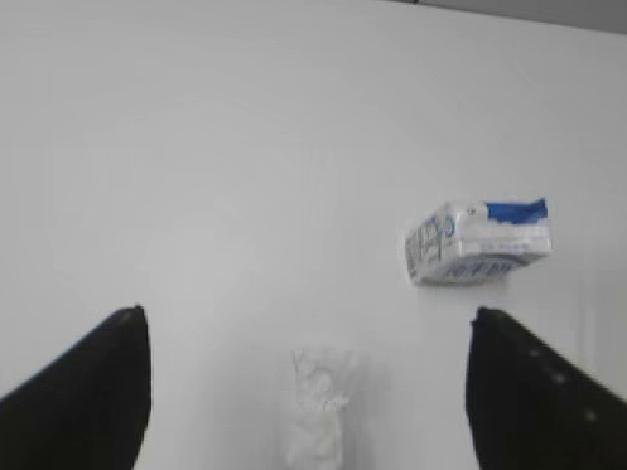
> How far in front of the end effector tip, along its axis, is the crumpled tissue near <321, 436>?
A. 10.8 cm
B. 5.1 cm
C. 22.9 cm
C
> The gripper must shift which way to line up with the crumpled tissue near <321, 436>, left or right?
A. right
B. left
A
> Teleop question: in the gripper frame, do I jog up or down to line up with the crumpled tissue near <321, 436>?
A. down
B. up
A
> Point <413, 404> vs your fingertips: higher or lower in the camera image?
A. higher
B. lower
B
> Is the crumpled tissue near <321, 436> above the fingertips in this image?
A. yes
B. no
B
